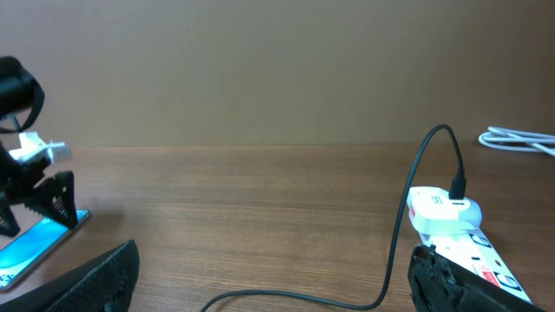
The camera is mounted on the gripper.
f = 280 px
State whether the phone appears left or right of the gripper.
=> Left.
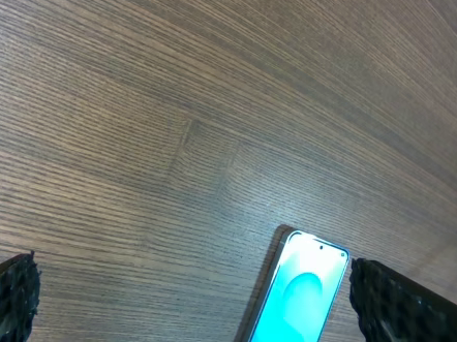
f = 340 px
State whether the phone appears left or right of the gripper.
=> Right.
